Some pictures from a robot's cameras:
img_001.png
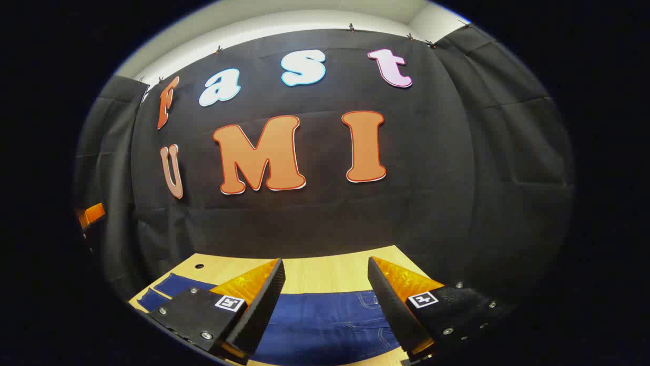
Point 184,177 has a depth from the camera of 61.0 cm.
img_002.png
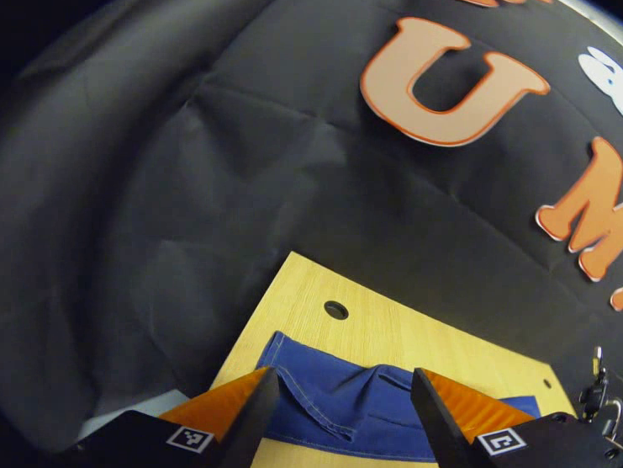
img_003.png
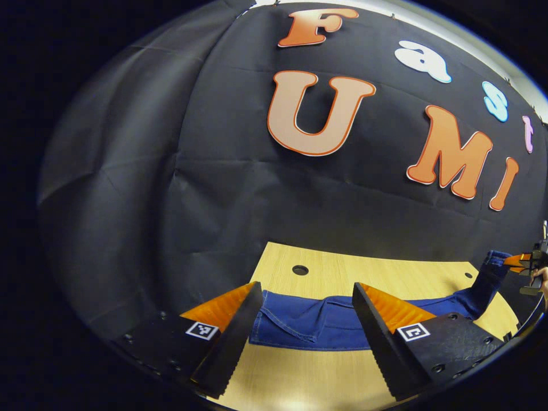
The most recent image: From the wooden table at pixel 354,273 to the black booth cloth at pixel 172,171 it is 78.2 cm.
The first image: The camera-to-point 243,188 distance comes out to 62.9 cm.
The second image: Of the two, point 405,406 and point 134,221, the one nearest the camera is point 405,406.
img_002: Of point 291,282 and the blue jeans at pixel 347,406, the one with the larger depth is point 291,282.
